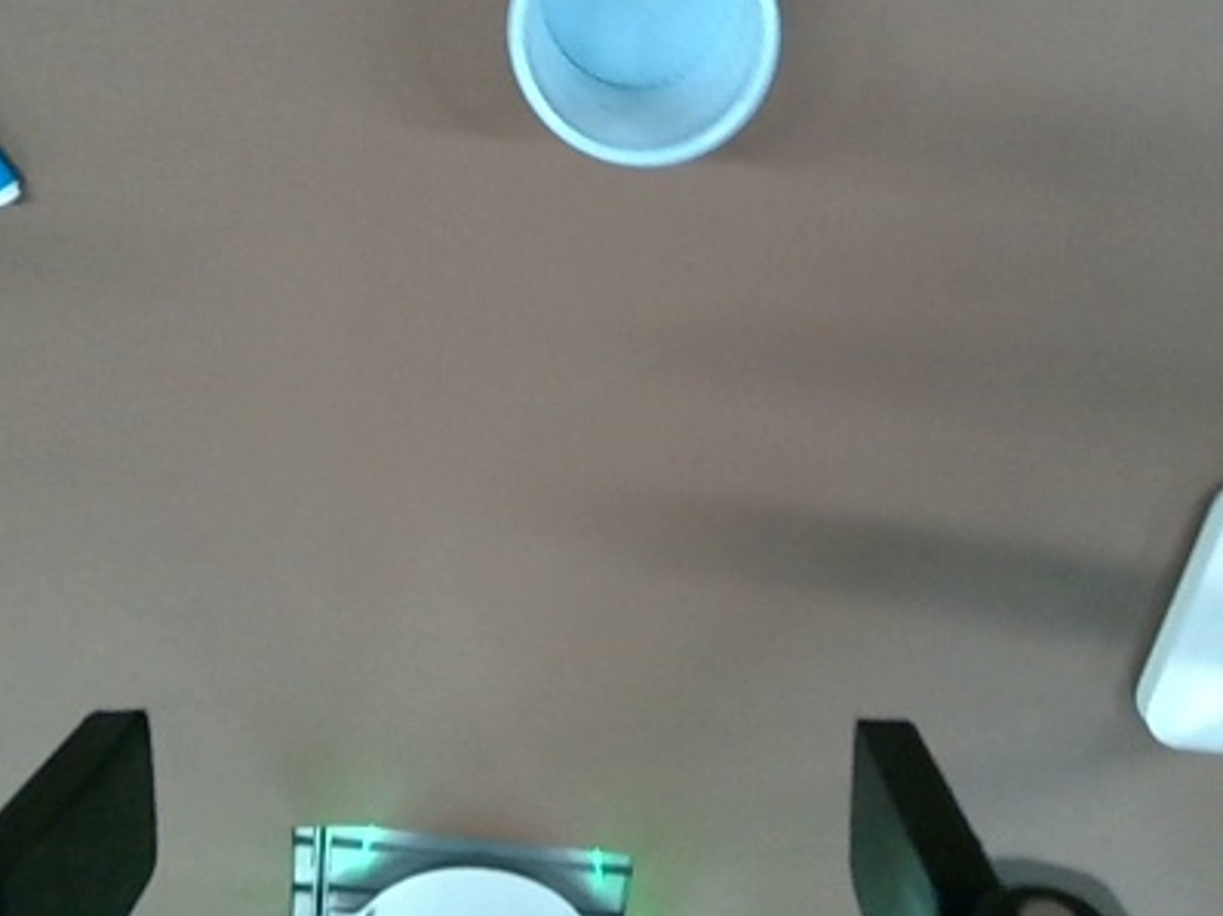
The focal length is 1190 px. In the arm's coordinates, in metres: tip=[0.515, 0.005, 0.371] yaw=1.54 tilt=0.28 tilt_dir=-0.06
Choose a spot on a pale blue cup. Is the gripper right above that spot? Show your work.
Pale blue cup: pixel (646, 26)
Where the gripper would land: (564, 121)
Error right in the picture: about 0.035 m
Error up in the picture: about 0.040 m
Picture right, in the arm's axes = (cos(yaw), sin(yaw)) = (cos(1.54), sin(1.54)) = (0.031, 1.000)
Picture up, in the arm's axes = (-sin(yaw), cos(yaw)) = (-1.000, 0.031)
Move = error right * picture right + error up * picture up = 0.035 * (0.031, 1.000) + 0.040 * (-1.000, 0.031) = (-0.039, 0.036) m
New position = tip + move = (0.515, 0.005) + (-0.039, 0.036) = (0.476, 0.041) m
Distance to move = sqrt((-0.039)^2 + 0.036^2) = 0.053 m
Lined up (within 0.02 m)? 0.053 >= 0.02, so no
